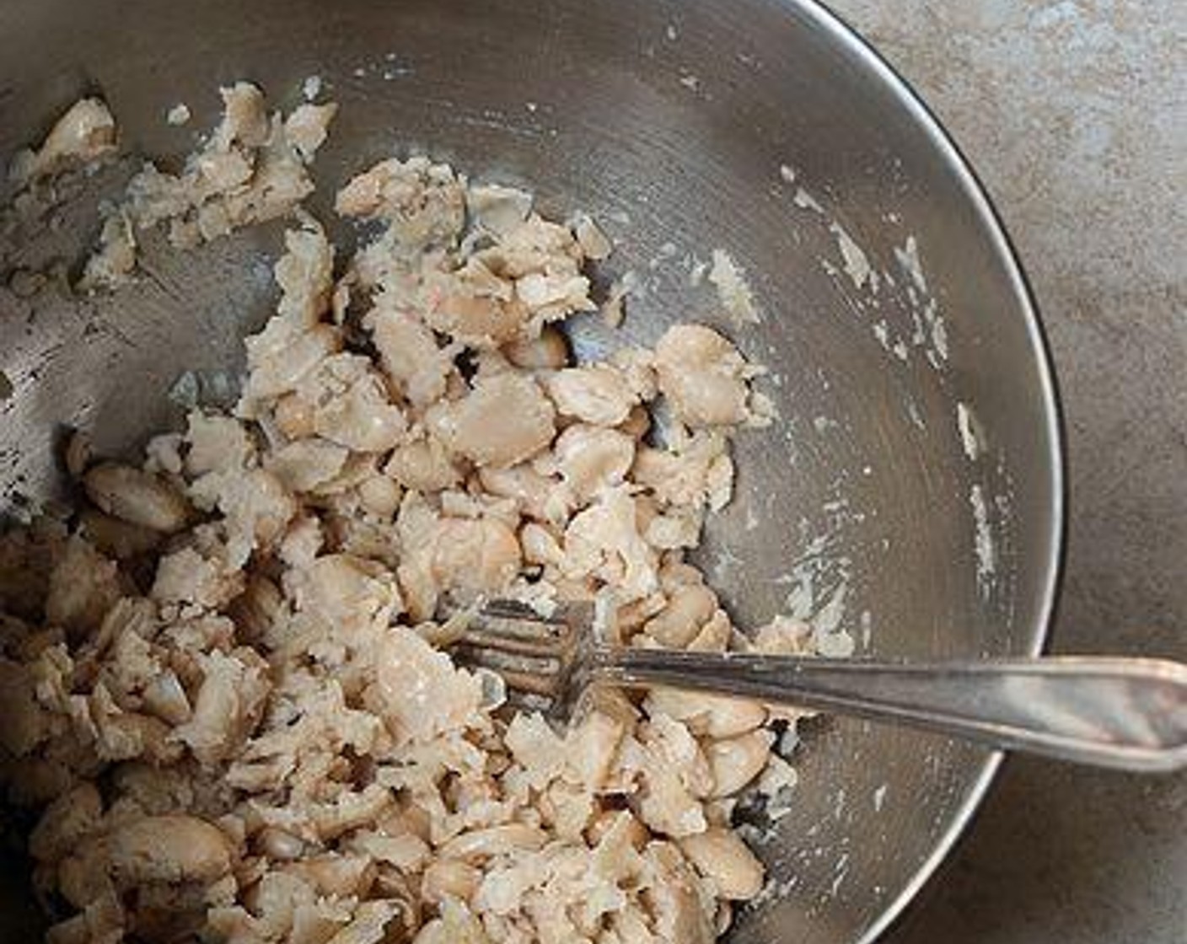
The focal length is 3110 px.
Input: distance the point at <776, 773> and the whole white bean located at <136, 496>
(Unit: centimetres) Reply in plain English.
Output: About 11 cm, straight-line.
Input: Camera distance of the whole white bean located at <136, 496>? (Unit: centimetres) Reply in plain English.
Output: Its depth is about 49 cm.
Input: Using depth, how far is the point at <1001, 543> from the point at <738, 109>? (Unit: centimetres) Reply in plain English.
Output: Around 8 cm.
